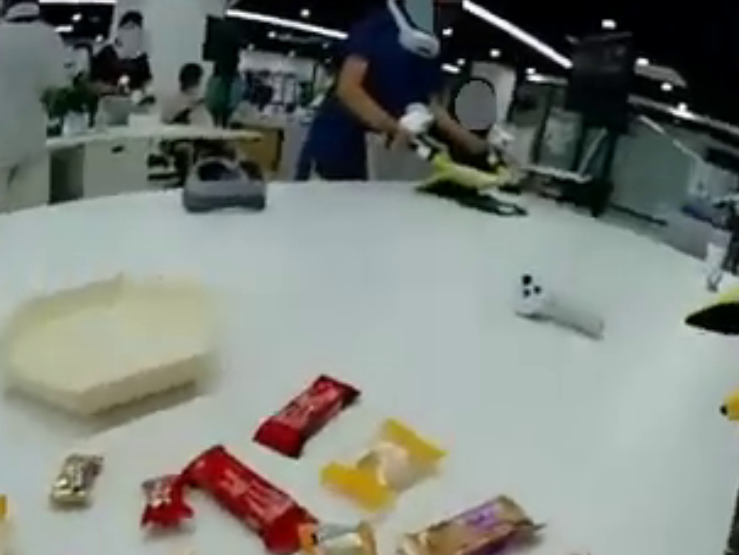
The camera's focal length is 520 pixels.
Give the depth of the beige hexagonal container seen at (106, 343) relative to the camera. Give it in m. roughly 0.418 m
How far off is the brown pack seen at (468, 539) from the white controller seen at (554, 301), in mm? roughly 445 mm
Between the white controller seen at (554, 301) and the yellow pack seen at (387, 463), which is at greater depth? the white controller
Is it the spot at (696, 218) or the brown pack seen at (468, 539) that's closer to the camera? the brown pack seen at (468, 539)
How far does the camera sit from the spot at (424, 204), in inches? roughly 53.6 in
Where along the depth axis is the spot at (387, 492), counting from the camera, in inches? roughly 11.4 in
